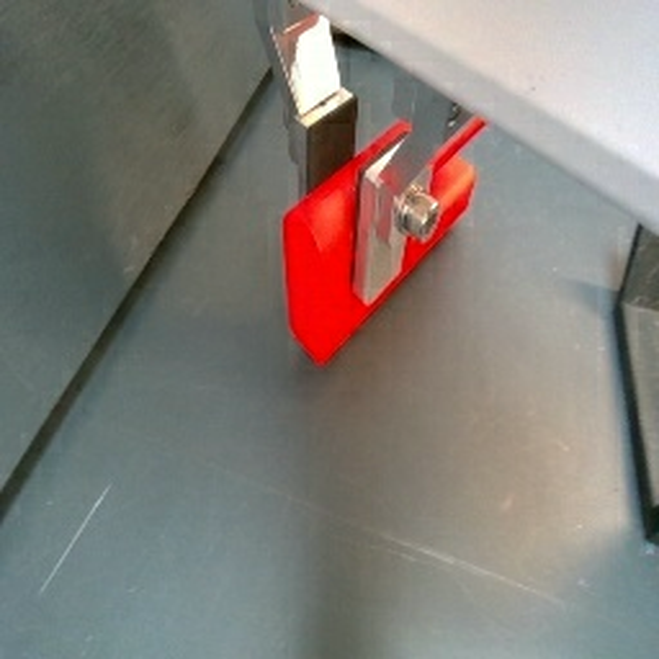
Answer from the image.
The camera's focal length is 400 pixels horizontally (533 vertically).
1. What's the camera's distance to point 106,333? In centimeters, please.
17.3 cm
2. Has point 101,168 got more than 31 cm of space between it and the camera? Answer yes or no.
no
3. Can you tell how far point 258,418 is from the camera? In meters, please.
0.155 m
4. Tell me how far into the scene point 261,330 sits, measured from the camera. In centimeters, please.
17.4 cm
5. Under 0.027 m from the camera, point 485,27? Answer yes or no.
no
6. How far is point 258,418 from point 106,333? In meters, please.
0.075 m
